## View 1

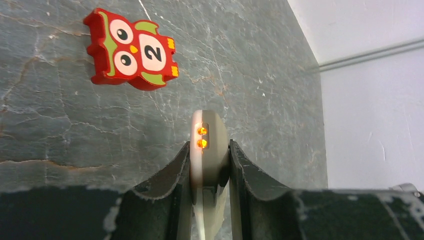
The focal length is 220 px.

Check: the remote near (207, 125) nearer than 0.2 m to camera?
yes

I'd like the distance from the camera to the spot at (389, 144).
approximately 0.676 m

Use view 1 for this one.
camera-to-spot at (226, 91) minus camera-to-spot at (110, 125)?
approximately 0.131 m

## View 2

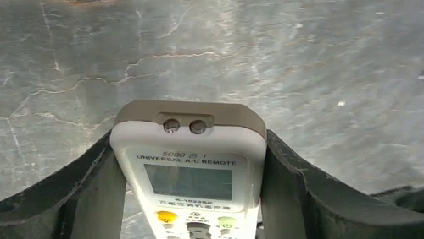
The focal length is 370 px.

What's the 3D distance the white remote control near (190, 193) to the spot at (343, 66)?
approximately 0.175 m

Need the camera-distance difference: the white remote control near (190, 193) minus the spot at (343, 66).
approximately -0.127 m

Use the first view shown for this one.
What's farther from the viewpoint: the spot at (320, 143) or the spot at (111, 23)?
the spot at (320, 143)

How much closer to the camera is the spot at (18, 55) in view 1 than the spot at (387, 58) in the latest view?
0.161 m

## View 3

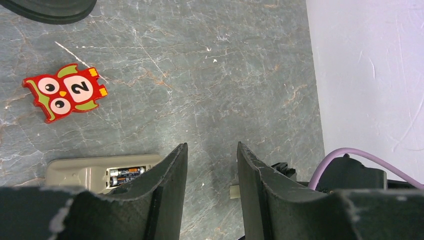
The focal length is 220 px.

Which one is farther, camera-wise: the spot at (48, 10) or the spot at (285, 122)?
the spot at (285, 122)

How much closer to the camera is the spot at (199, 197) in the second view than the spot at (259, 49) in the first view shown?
0.259 m

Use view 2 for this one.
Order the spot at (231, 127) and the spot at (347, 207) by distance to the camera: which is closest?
the spot at (347, 207)

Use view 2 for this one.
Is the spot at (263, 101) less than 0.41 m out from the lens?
yes

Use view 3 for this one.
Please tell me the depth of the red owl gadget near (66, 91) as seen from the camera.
approximately 0.233 m

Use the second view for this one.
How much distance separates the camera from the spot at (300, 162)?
approximately 0.109 m

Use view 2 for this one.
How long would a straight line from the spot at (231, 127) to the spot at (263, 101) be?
approximately 0.136 m

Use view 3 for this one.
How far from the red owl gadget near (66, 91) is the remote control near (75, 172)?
approximately 0.088 m

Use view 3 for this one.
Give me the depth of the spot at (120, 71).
approximately 0.294 m

